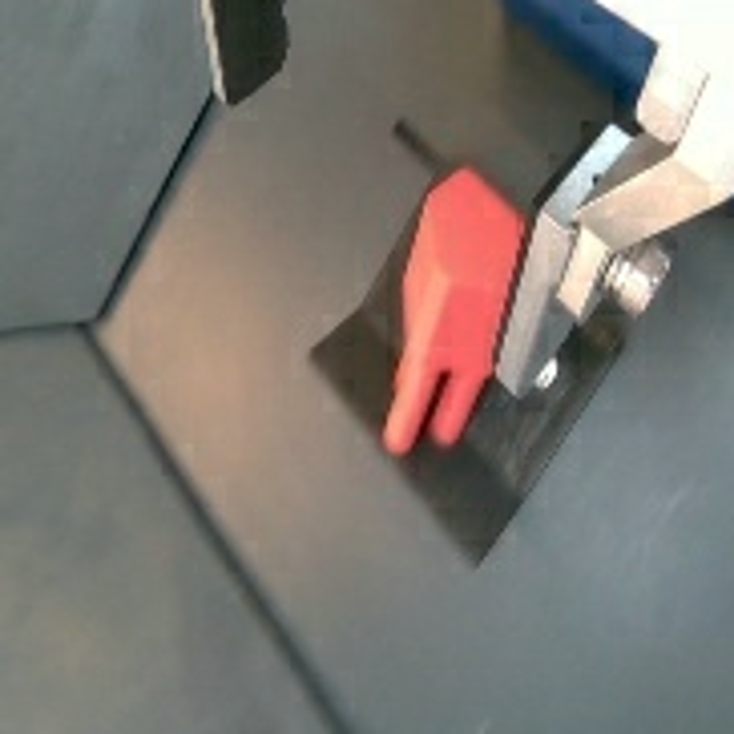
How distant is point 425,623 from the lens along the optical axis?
0.356 metres

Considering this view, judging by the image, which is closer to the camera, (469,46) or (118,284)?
(469,46)

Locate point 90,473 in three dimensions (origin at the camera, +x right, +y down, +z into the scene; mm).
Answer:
(-180, 52, 406)

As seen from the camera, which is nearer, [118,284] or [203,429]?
[203,429]

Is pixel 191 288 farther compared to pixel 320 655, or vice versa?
pixel 191 288

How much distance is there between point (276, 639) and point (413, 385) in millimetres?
167

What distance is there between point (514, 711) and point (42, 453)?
312 millimetres

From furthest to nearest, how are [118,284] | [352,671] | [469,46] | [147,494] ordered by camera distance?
1. [118,284]
2. [147,494]
3. [352,671]
4. [469,46]

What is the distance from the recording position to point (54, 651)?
35.8 centimetres

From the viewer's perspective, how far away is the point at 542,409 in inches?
12.79

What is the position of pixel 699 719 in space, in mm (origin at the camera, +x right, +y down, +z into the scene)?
(154, 123, 304)

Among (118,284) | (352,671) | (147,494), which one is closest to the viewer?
(352,671)

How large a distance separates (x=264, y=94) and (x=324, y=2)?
0.191 feet

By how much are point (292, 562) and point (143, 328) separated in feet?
0.535

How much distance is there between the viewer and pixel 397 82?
14.30 inches

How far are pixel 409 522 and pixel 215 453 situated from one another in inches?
5.29

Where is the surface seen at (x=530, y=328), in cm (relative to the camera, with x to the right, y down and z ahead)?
(3.3, -0.6, 12.7)

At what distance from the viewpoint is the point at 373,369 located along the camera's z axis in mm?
346

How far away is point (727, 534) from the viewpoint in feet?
0.984

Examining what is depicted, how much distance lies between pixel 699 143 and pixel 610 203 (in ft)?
0.054

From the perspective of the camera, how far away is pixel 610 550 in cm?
31.9

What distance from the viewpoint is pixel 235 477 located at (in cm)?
40.4

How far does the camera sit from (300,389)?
0.387 meters
